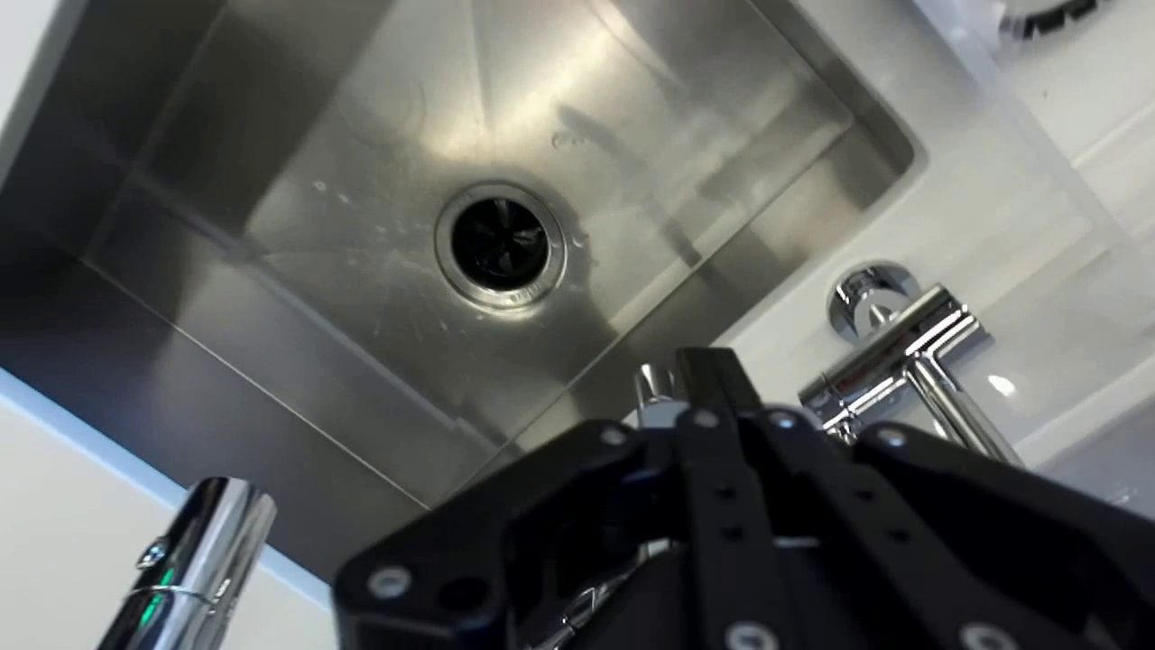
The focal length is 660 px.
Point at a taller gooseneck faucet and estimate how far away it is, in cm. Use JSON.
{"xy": [195, 559], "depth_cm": 19.4}
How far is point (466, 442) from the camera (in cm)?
68.7
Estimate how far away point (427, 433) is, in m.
0.69
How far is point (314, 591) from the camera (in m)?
0.56
